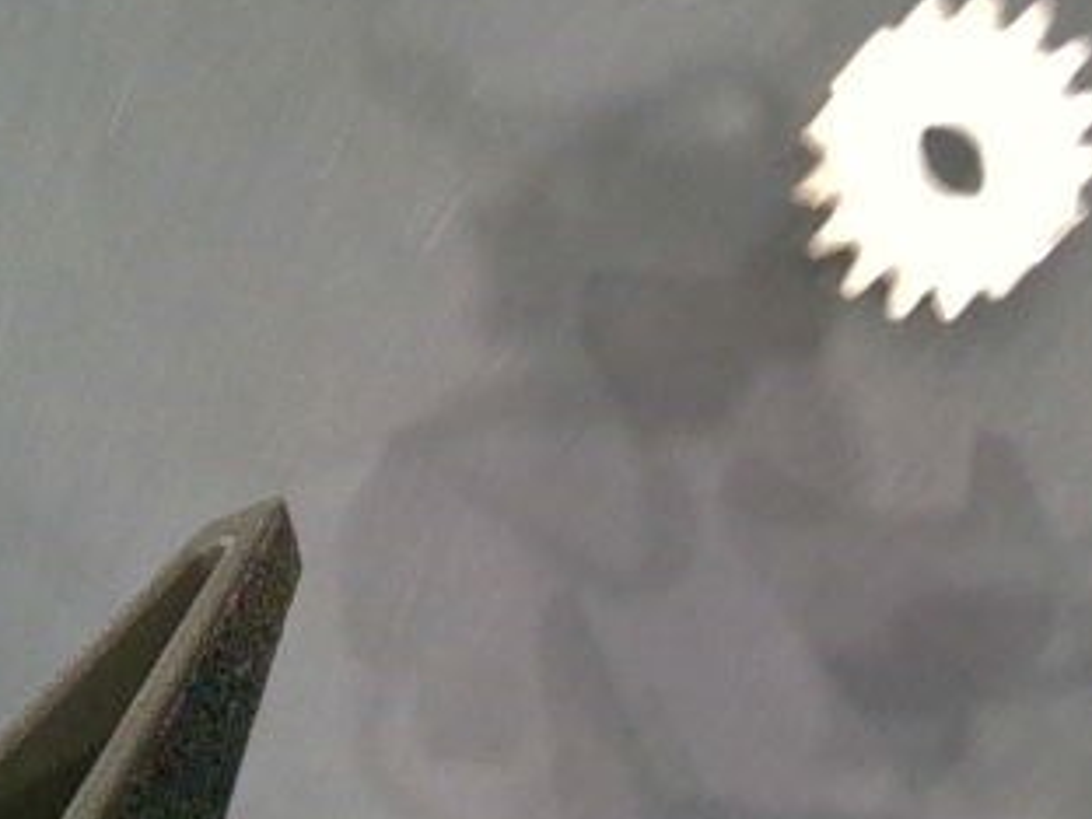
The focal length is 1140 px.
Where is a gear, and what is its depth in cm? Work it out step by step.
Position in the image: (957, 71)
Edges: (852, 253), (1055, 50)
Size in the image = √((1055 - 852)² + (253 - 50)²) = 287 px
Real size ≈ 4.2 cm
Depth = focal length × real size / size in the image = 1140 × 4.2 / 287 = 16.7 cm
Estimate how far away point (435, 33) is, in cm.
18.4
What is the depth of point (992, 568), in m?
0.218
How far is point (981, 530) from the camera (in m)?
0.215
